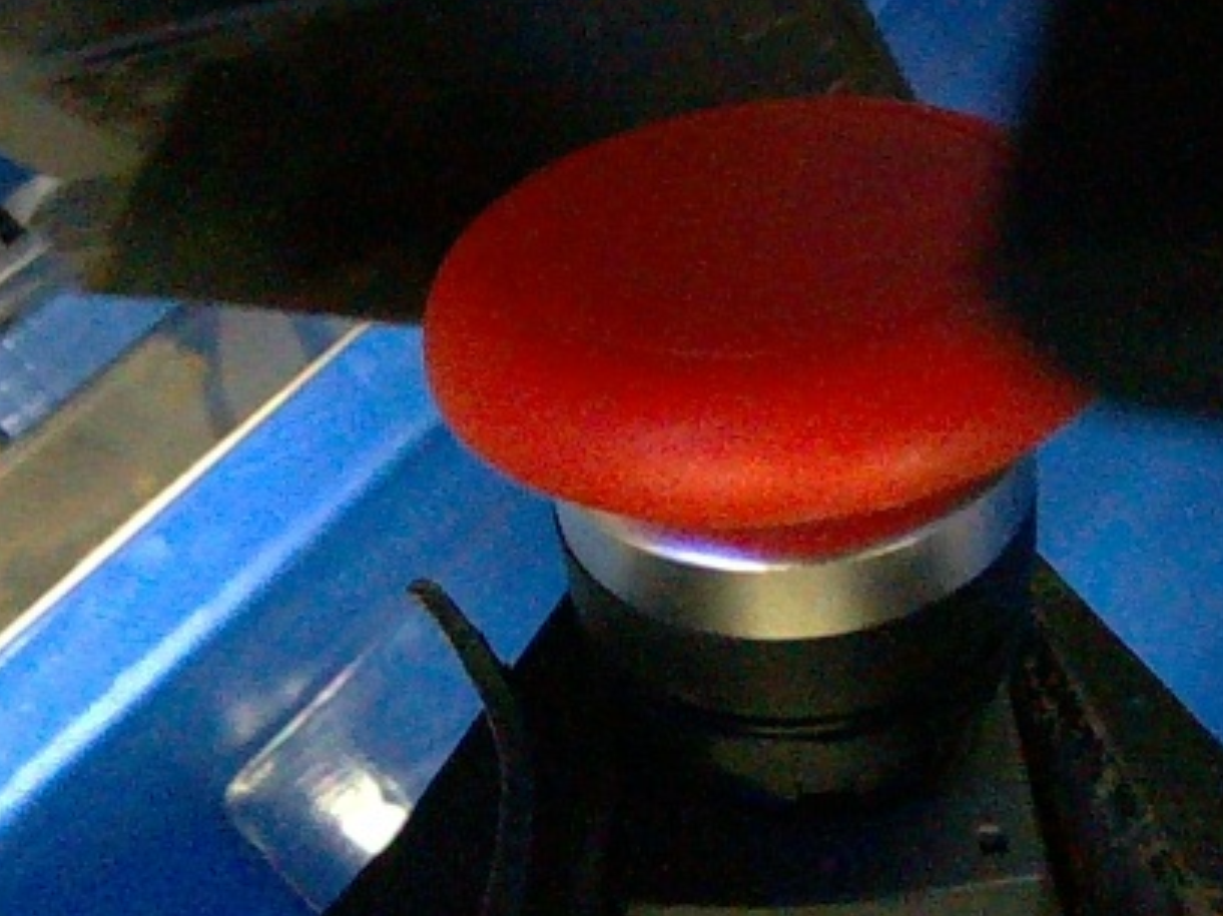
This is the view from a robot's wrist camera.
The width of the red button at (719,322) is 2.9 centimetres.
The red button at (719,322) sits 6.2 centimetres from the camera.
